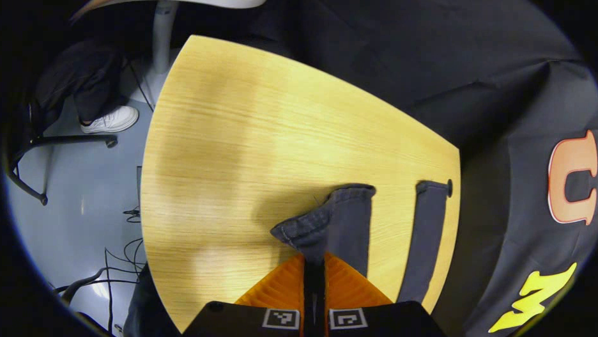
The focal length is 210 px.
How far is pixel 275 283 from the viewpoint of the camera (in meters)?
0.098

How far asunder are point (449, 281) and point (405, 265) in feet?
1.438

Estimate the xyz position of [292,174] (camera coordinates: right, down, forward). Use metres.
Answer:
(-0.007, 0.007, 0.199)

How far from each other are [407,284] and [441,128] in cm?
66.6

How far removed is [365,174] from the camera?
0.849ft

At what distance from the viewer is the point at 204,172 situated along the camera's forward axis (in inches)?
6.09

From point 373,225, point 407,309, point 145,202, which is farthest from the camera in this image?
point 373,225

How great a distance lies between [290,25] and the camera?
642 mm

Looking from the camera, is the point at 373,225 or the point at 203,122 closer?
the point at 203,122

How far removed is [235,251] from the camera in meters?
0.160

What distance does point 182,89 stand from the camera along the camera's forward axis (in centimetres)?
14.5

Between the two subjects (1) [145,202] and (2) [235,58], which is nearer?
(1) [145,202]

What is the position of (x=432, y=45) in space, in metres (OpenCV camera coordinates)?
(0.417, -0.458, 0.440)

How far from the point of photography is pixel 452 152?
0.496 meters

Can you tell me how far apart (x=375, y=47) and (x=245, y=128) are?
664 mm

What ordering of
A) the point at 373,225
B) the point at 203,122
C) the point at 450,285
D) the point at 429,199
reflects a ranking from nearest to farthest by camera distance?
the point at 203,122, the point at 373,225, the point at 429,199, the point at 450,285

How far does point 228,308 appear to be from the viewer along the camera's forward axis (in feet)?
0.210

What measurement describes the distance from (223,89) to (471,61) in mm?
721

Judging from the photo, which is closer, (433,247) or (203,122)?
(203,122)

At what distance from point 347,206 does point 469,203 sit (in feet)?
1.914

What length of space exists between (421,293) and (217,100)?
59.8 cm

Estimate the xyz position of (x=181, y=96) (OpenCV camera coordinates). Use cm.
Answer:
(-10.2, -6.9, 14.5)

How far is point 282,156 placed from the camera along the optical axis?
0.640 feet
